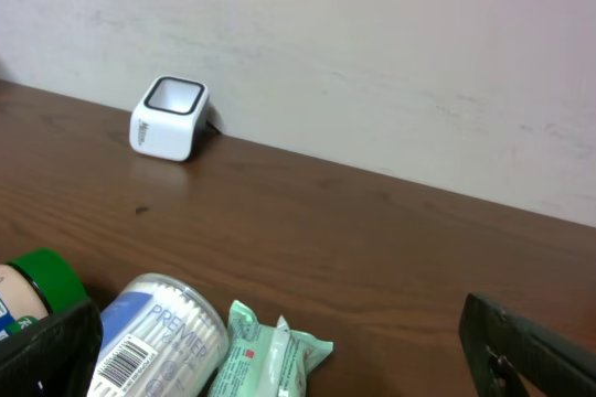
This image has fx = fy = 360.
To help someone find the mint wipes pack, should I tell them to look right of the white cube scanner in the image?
Yes.
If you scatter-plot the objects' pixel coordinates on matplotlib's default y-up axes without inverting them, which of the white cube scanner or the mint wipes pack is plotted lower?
The white cube scanner.
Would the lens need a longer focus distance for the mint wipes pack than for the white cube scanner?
No.
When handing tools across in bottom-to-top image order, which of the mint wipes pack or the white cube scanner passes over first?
The mint wipes pack.
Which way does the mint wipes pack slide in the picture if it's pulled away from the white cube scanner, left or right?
Right.
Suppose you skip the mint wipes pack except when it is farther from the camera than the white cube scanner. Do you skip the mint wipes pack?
Yes.
